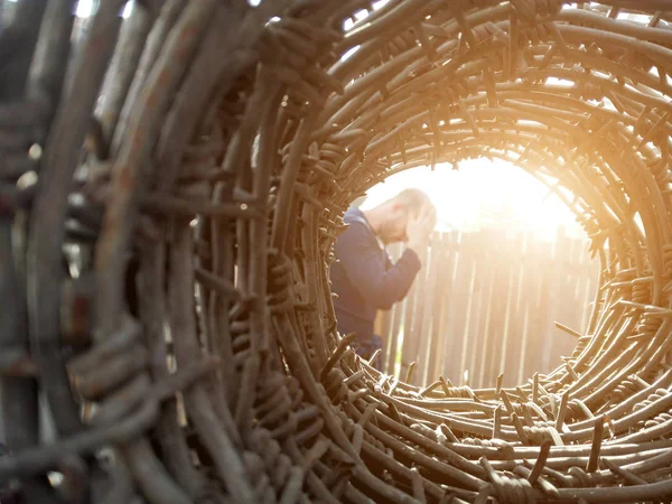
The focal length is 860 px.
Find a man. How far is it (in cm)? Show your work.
Position in the image: (375, 266)
Edges: (353, 344), (409, 189)
Apparent size = sqrt((409 - 353)**2 + (344 - 189)**2) = 165 px
Real size ~ 66.0 cm
Distance = focal length * real size / apparent size = 860 * 66.0 / 165 = 344.0 cm
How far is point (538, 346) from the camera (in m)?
5.10
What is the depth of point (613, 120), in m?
2.08
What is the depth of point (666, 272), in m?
2.09
